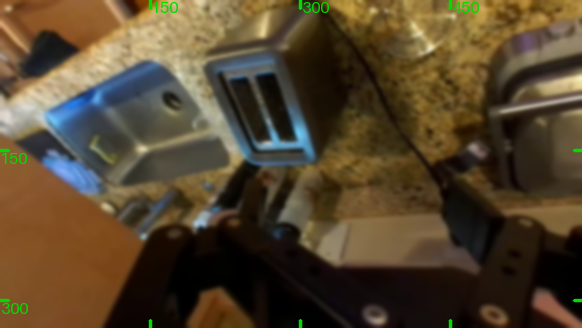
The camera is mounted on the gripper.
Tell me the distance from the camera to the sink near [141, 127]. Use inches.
about 54.0 inches
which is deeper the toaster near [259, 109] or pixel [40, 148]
pixel [40, 148]
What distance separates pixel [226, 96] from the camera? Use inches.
about 24.4 inches
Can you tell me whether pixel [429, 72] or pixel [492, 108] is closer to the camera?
pixel [492, 108]
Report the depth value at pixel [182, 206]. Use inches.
about 51.8 inches
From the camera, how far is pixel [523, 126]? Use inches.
about 20.7 inches
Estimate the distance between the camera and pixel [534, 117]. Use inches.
about 20.0 inches
